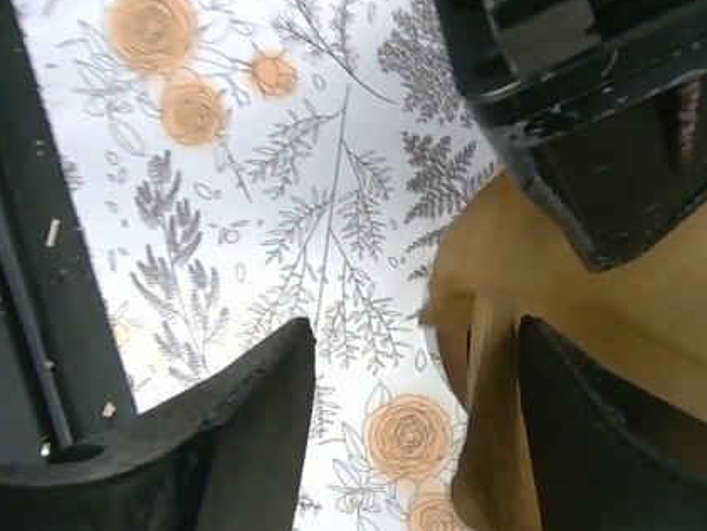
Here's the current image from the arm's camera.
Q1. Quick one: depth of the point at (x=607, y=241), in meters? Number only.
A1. 0.126

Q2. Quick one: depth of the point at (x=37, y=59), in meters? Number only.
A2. 0.300

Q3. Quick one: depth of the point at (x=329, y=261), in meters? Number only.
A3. 0.299

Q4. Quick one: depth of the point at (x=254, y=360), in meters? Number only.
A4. 0.118

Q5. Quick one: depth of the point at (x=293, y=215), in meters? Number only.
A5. 0.298

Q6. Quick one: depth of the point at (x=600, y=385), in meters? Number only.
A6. 0.097

